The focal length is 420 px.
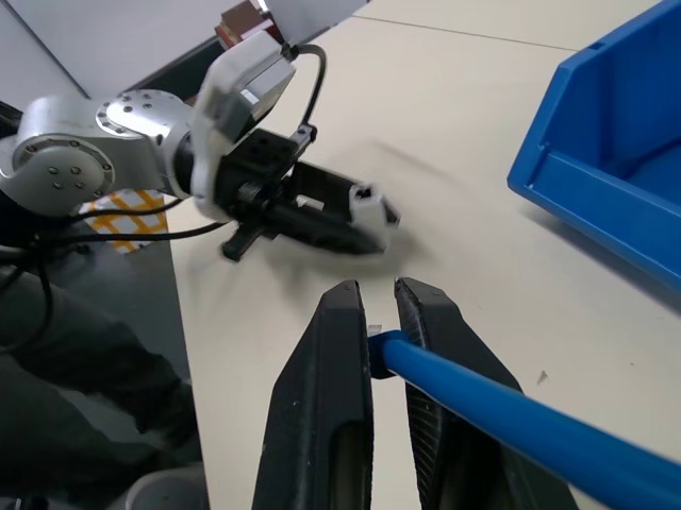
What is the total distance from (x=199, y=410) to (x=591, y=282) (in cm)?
23.2

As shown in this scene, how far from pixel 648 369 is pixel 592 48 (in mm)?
150

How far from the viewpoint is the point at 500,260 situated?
237 mm

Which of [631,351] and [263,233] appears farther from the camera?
[263,233]

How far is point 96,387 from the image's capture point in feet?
2.723

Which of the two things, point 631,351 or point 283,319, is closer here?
point 631,351

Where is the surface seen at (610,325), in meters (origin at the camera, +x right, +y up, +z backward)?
(0.125, -0.031, -0.188)

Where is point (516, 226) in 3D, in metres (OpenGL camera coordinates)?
(0.107, 0.018, -0.247)

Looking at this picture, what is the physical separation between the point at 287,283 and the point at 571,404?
0.188 metres

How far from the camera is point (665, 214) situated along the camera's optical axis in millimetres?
160

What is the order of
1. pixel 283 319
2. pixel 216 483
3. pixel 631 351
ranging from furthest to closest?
pixel 283 319 → pixel 216 483 → pixel 631 351

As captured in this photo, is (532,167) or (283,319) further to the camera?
(283,319)

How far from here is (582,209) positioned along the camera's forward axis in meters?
0.191

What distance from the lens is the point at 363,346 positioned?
6.8 cm

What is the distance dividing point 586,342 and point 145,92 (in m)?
0.299

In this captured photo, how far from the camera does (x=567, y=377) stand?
0.596ft

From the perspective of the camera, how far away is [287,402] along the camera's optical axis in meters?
0.064

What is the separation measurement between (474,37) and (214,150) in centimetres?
34.6

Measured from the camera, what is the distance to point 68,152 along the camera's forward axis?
250 millimetres

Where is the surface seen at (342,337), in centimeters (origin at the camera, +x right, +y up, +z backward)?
(0.1, -1.3, -7.0)

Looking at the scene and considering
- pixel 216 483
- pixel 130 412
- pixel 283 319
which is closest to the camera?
pixel 216 483

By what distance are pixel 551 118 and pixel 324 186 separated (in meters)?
0.133

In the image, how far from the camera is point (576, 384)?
179 mm
